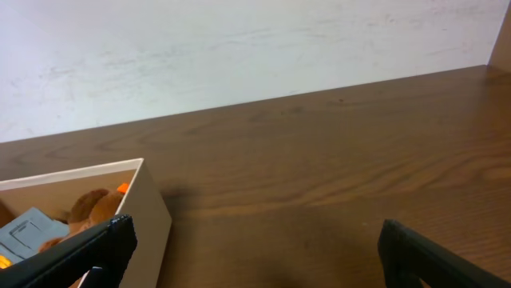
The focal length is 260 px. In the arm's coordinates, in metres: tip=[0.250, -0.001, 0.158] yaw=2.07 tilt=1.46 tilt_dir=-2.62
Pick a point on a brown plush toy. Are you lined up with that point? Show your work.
Brown plush toy: at (94, 208)
Spot straight below the gripper: below the image
Error right in the image ≈ -0.167 m
Error up in the image ≈ 0.111 m
Image right, in the arm's axes = (cos(yaw), sin(yaw)) = (cos(2.07), sin(2.07)) = (-0.479, 0.878)
Image up, in the arm's axes = (-sin(yaw), cos(yaw)) = (-0.878, -0.479)
Move = error right × image right + error up × image up = -0.167 × (-0.479, 0.878) + 0.111 × (-0.878, -0.479) = (-0.017, -0.200) m
Goal = tip + move = (0.250, -0.001) + (-0.017, -0.200) = (0.233, -0.201) m
Length of the move = √((-0.017)² + (-0.200)²) = 0.201 m
Lined up (within 0.02 m)? 0.201 ≥ 0.02, so no
